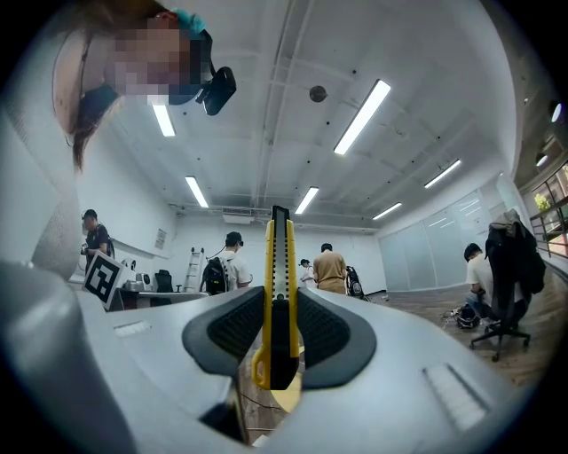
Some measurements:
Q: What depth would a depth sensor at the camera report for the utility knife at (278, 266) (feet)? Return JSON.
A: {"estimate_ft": 0.4}
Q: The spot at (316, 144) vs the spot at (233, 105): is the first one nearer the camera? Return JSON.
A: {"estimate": false}
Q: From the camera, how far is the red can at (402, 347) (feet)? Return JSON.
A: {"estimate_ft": null}
